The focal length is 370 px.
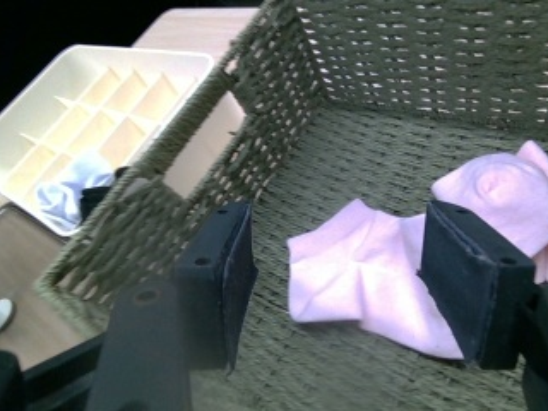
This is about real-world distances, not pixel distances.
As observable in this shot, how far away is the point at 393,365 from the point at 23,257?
409 mm

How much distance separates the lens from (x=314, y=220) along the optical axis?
0.945 feet

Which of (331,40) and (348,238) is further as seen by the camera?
(331,40)

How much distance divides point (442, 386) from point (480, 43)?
8.11 inches

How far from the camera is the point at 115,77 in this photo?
49.5cm

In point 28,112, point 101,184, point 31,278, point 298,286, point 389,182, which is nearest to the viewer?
point 298,286

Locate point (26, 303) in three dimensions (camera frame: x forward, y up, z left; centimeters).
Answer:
(38.7, -9.8, 24.4)

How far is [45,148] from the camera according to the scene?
45.4cm

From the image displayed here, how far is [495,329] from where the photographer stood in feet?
0.226

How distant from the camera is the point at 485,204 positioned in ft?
0.671

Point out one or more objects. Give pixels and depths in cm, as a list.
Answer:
- woven olive basket (473, 59): 23.3 cm
- cream divided organiser (89, 95): 48.3 cm
- white sock (72, 194): 34.2 cm

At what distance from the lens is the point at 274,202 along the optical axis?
12.28 inches

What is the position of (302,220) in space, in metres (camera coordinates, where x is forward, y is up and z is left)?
(0.292, -0.011, -0.023)

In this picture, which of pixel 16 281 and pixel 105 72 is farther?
pixel 105 72

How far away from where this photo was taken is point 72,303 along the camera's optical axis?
0.645 ft

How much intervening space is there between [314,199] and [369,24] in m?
0.135

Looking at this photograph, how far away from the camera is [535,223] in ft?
0.620

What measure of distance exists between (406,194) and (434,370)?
12.0 cm
